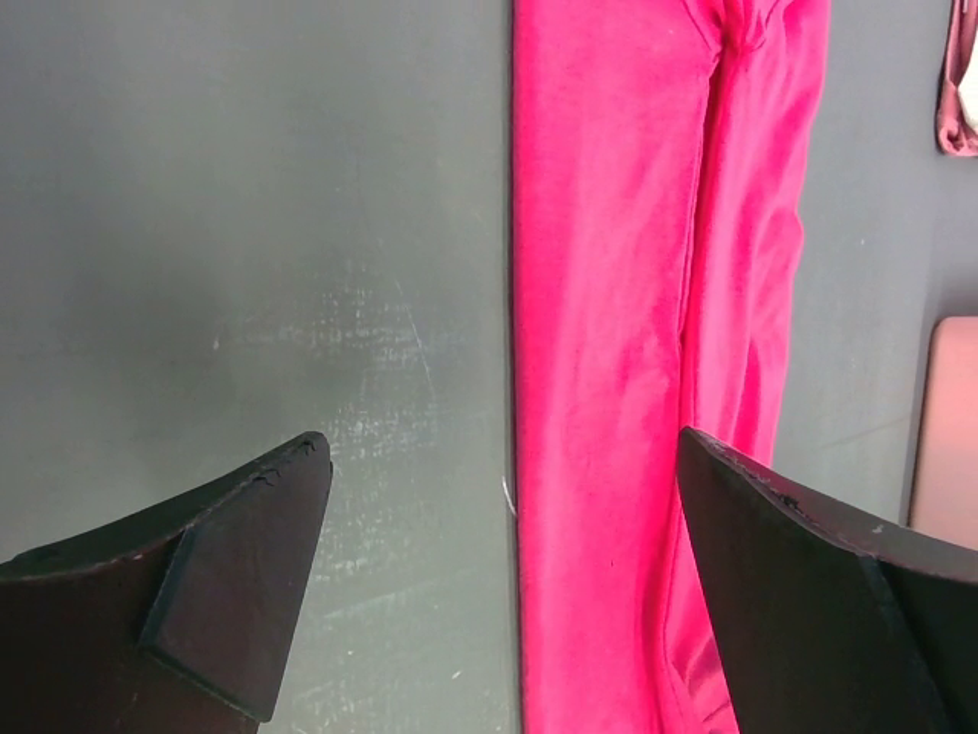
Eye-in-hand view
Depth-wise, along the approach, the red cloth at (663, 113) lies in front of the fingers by 16 cm.
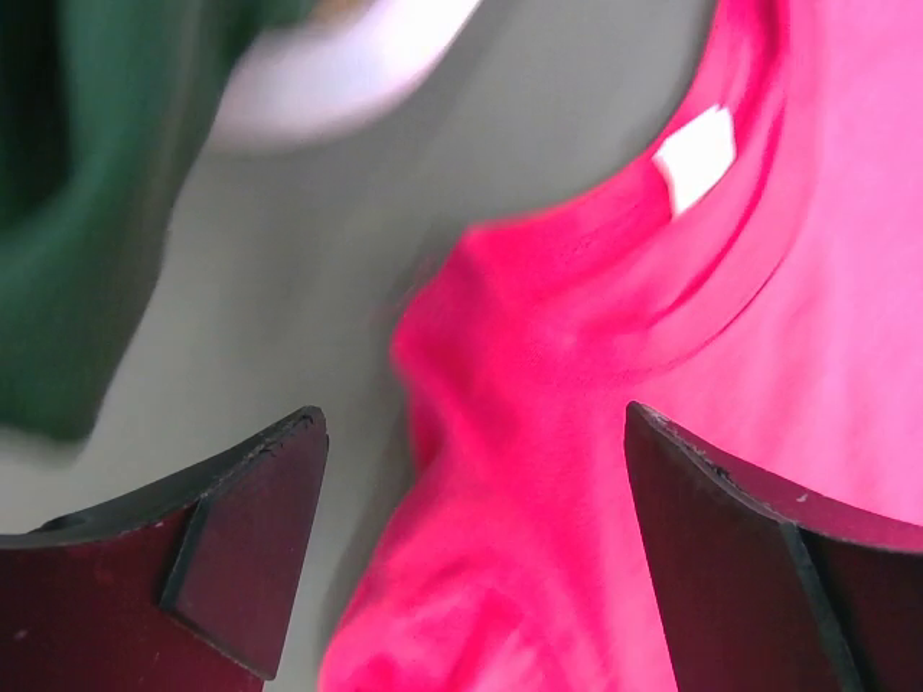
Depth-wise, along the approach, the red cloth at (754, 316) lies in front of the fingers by 6 cm.
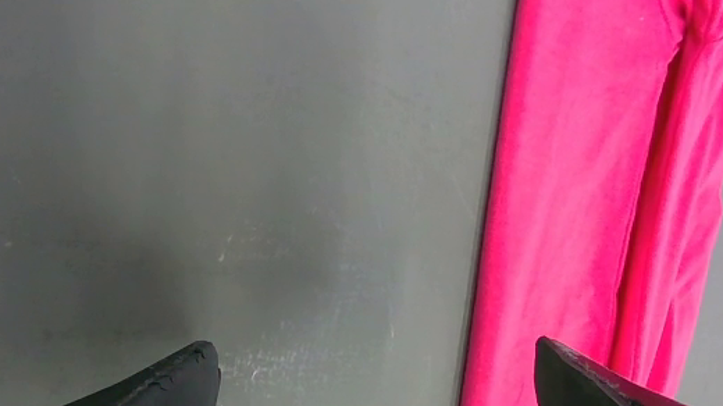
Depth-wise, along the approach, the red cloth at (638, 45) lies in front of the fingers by 17 cm.
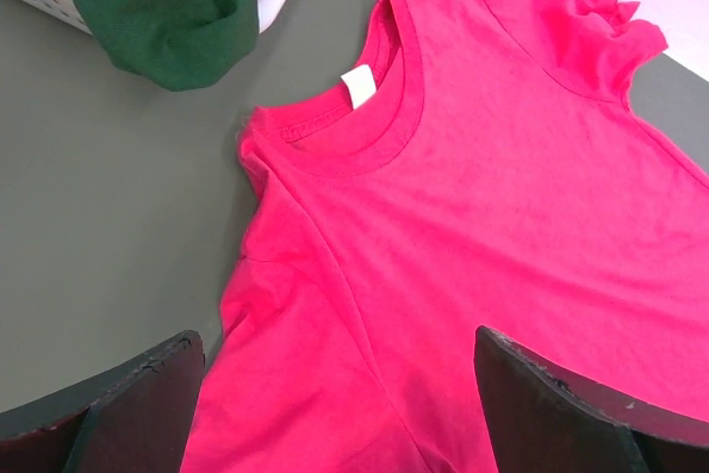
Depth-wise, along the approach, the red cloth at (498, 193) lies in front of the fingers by 23 cm.
